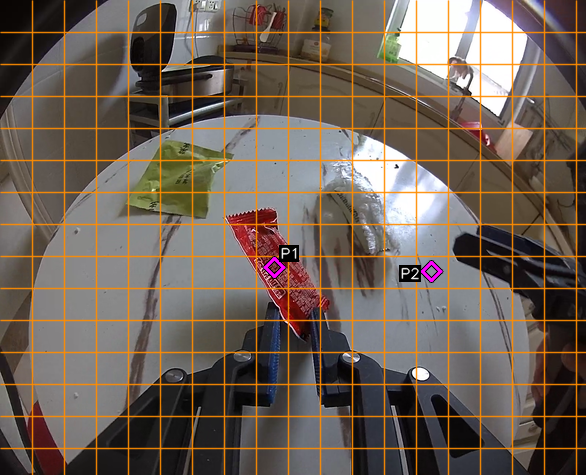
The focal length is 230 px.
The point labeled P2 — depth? Approx. 18.0 cm.
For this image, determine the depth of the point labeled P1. Approx. 12.4 cm.
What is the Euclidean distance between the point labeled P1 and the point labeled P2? Approx. 14.4 cm.
